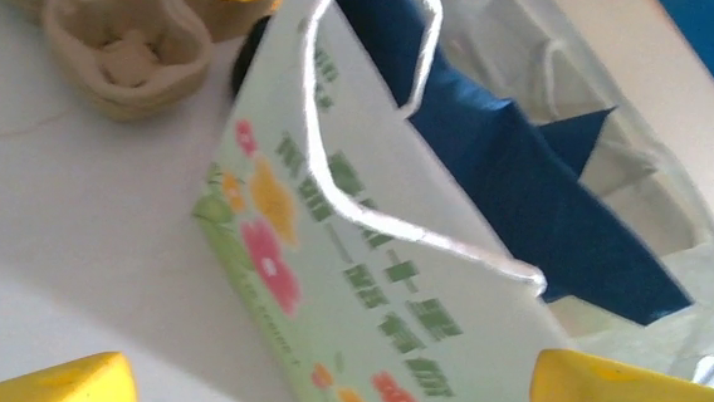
The brown cup carrier @ (126,38) lies at roughly 0.400 m from the camera.
The Euclidean distance from the gripper fingertips to the bag @ (405,329) is 0.124 m.
The gripper, to aim squarely at the brown cup carrier @ (126,38), must move in the image up.
With respect to the gripper tips, the lateral displacement of the brown cup carrier @ (126,38) is 0.165 m to the left.
